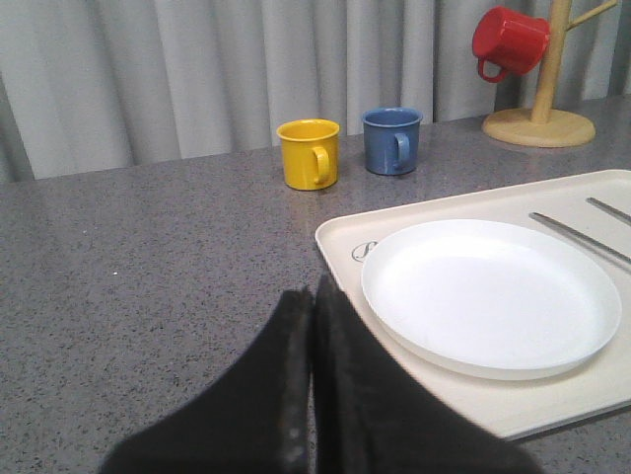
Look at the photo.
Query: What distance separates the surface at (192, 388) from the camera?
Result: I'd say 321 mm.
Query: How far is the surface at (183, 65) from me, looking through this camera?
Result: The depth is 657 mm.
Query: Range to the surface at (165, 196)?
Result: About 598 mm.
